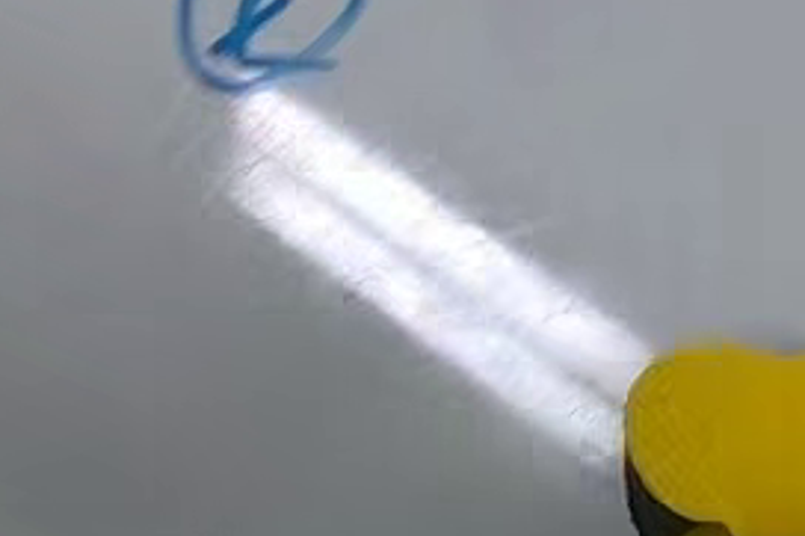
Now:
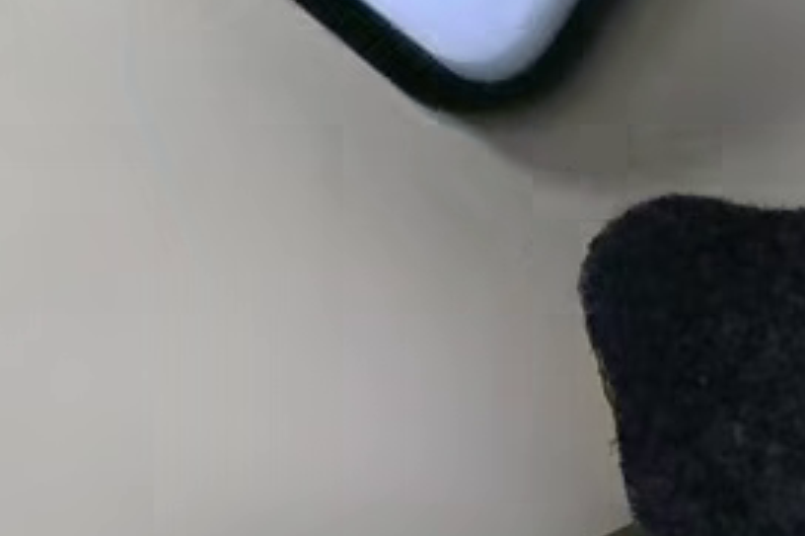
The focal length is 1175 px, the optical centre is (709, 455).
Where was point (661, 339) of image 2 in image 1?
moved
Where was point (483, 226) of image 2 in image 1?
out of view
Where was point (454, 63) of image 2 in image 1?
out of view
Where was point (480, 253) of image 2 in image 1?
out of view
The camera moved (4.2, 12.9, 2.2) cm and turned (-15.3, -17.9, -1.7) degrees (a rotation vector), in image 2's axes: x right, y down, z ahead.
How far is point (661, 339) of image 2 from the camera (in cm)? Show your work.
Match in image 1: it moved, so can't triangulate
Estimated depth ≈ 9.3 cm
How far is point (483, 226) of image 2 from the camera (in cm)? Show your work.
Match in image 1: out of view, so can't triangulate
Estimated depth ≈ 12.2 cm
